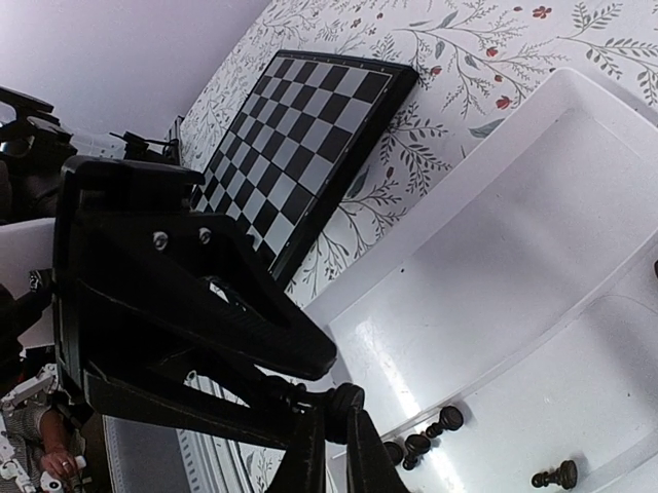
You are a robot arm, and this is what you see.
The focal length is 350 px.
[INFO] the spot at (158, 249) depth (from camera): 0.105 m
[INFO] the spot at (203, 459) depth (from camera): 0.333 m
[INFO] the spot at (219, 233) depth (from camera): 0.128 m
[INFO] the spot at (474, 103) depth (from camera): 0.234 m
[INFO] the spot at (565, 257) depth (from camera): 0.164 m
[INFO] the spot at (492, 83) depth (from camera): 0.226 m
